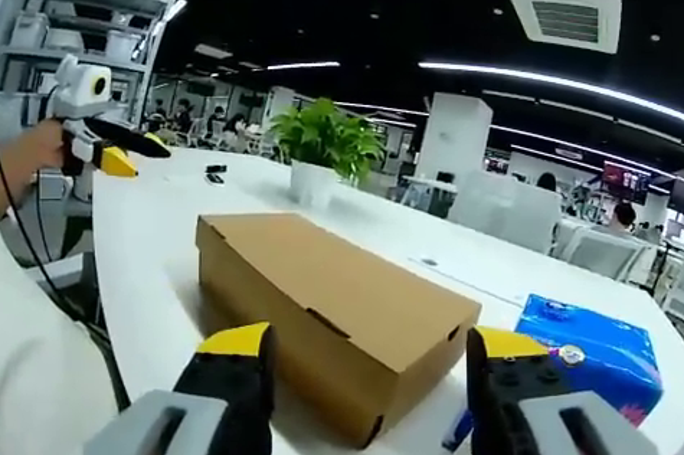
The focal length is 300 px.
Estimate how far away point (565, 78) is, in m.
3.047
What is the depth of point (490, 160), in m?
5.257
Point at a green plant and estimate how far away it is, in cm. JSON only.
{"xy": [318, 136], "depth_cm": 85.8}
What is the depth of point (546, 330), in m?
0.172
